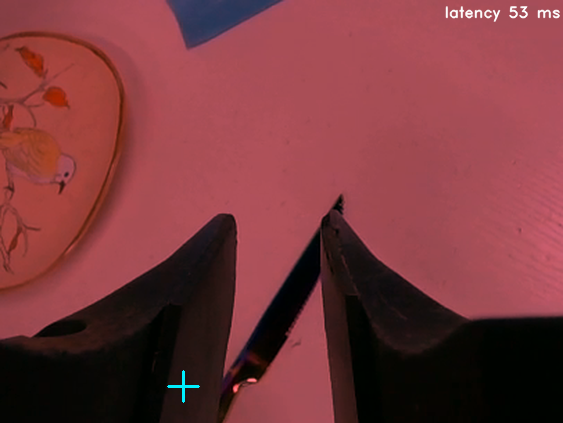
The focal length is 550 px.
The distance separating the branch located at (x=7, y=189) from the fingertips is 319 mm.
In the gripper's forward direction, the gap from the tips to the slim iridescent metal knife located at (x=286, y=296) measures 61 mm.
